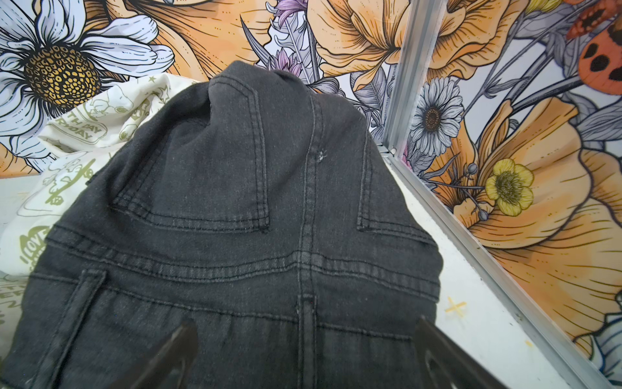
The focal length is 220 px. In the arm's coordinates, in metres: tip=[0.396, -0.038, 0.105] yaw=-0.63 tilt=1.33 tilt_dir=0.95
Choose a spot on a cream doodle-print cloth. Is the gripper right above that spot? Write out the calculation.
Cream doodle-print cloth: at (83, 136)
Spot straight below the gripper: (304, 365)
Gap right in the image ~ -0.283 m
Gap up in the image ~ 0.230 m
Image right, in the arm's axes = (cos(yaw), sin(yaw)) = (cos(-0.63), sin(-0.63)) = (0.808, -0.589)
Image up, in the arm's axes = (-sin(yaw), cos(yaw)) = (0.589, 0.808)
Move = gap right * image right + gap up * image up = -0.283 * (0.808, -0.589) + 0.230 * (0.589, 0.808) = (-0.093, 0.353) m
New position = tip + move = (0.396, -0.038) + (-0.093, 0.353) = (0.303, 0.315) m
Distance to move = sqrt((-0.093)**2 + 0.353**2) = 0.365 m
Lined up (within 0.02 m)? 0.365 >= 0.02, so no
